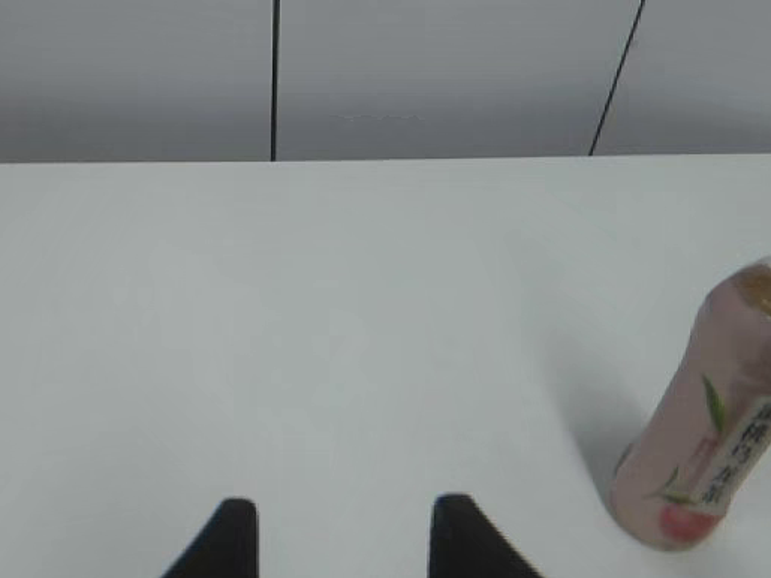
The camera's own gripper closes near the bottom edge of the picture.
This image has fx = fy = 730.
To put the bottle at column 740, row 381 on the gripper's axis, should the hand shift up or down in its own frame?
down
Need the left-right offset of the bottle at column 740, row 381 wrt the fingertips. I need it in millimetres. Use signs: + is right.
+193
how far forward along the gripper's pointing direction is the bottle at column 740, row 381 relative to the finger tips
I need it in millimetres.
227
